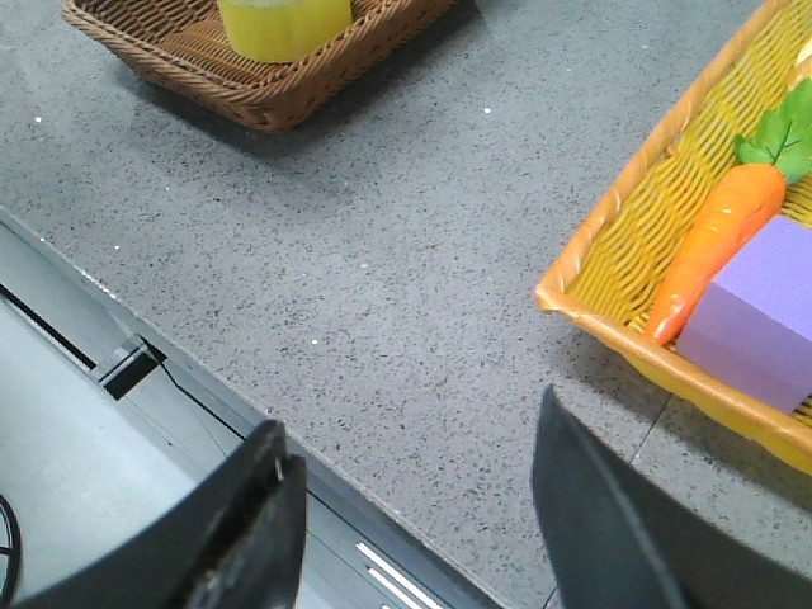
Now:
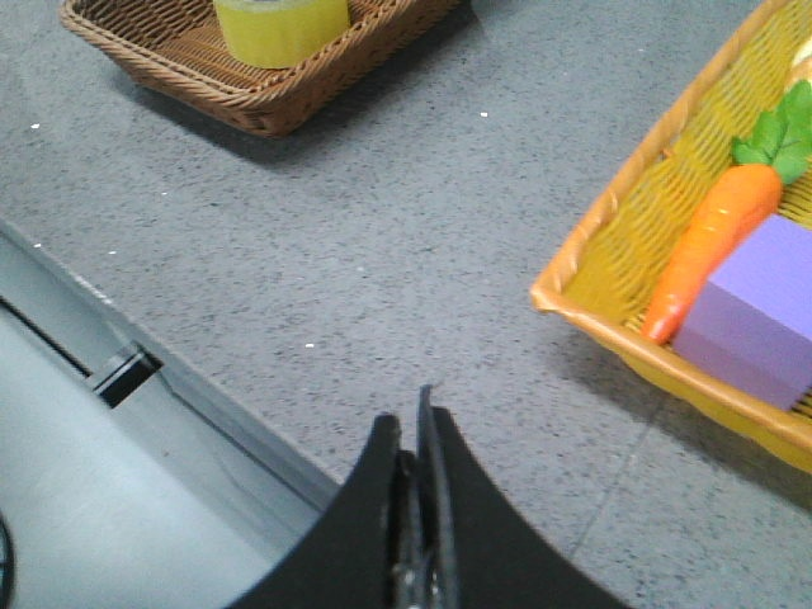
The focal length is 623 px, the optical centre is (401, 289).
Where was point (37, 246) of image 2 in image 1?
[41, 240]
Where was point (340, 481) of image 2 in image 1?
[347, 477]
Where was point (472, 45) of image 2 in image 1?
[475, 40]
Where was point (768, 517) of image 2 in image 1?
[771, 518]
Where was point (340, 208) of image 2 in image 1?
[344, 204]
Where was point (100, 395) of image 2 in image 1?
[105, 386]
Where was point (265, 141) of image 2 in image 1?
[268, 136]
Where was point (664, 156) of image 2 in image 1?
[667, 154]
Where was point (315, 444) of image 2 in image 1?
[320, 440]
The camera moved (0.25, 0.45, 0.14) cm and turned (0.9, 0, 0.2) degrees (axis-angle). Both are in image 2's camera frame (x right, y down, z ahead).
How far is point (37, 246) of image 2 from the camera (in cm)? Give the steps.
Match in image 1: (41, 240)
Lens distortion: small
With the camera's turn undone = (41, 240) rotated by (-0.9, 0, -0.2) degrees = (41, 251)
Parallax in y = 251 - 246 = 5 px, too small to triangulate
Estimated depth: about 42.9 cm
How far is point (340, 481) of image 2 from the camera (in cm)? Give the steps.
Match in image 1: (347, 477)
Lens distortion: small
With the camera's turn undone = (347, 477) rotated by (-0.9, 0, -0.2) degrees = (347, 488)
Parallax in x = 347 - 340 = 7 px, too small to triangulate
Estimated depth: about 31.1 cm
